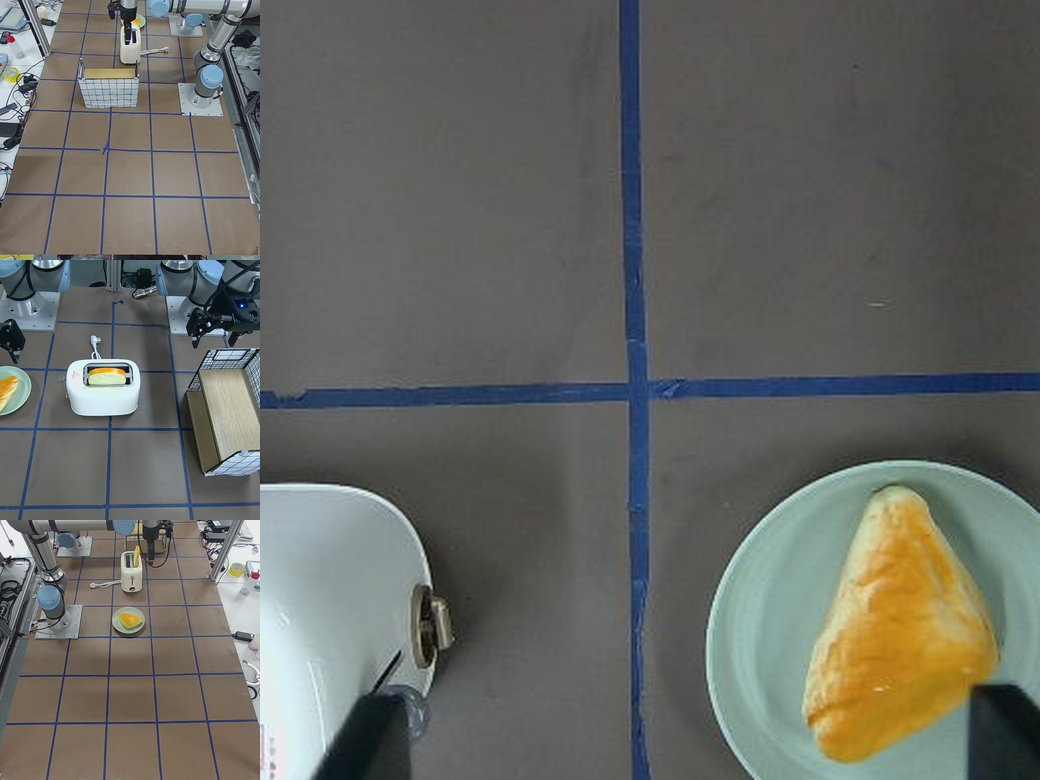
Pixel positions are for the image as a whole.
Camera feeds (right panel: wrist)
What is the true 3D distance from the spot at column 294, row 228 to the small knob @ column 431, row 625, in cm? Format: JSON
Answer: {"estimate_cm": 21.4}
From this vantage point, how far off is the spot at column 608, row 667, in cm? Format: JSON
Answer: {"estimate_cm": 49.9}
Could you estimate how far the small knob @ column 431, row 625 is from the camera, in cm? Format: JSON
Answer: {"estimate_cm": 44.6}
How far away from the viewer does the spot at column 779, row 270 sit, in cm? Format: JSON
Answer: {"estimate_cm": 48.0}
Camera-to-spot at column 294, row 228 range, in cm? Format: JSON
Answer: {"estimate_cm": 46.9}
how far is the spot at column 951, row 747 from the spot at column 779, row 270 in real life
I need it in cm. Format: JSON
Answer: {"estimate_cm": 27.3}
